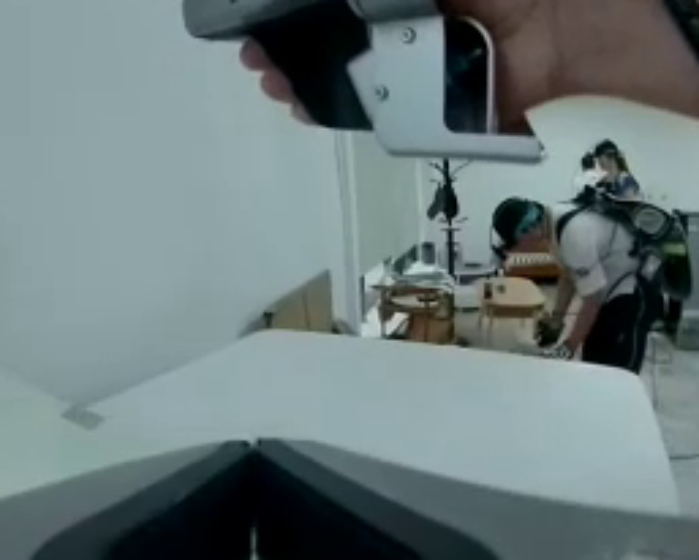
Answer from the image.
How far back from the lens is the spot at (373, 235)? Roughly 114.9 inches.
How far away from the viewer does the spot at (289, 226) sit? Close to 50.3 inches.
camera to the spot at (210, 430) distance pls Approximately 17.5 inches.
Find the difference in distance from the camera, the spot at (395, 289) versus the spot at (129, 251). Approximately 72.5 inches.
Depth reading at the spot at (137, 292)? Estimated at 26.3 inches.
Estimate how far from the lens the spot at (526, 63) is. 5.7 inches or so.
Compute the norm of the vector from the spot at (373, 235) to the spot at (129, 251). Best guess: 92.7 inches.
